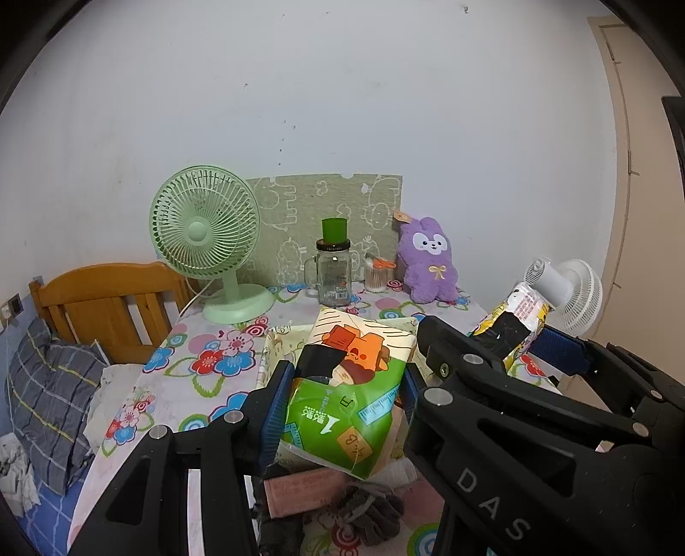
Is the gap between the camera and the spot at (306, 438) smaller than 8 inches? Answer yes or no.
yes
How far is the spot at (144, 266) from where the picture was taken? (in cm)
The camera is separated from the spot at (144, 266) by 57.7 centimetres.
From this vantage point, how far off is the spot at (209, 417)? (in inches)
Looking through the camera, the spot at (209, 417) is about 11.8 inches away.
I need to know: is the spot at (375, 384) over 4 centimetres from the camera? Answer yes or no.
yes
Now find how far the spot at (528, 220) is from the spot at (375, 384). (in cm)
The Euclidean distance from the spot at (375, 384) to the spot at (528, 220) measures 88.3 centimetres.
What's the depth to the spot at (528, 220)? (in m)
Along the camera's viewing axis, the spot at (528, 220) is 0.690 metres out.
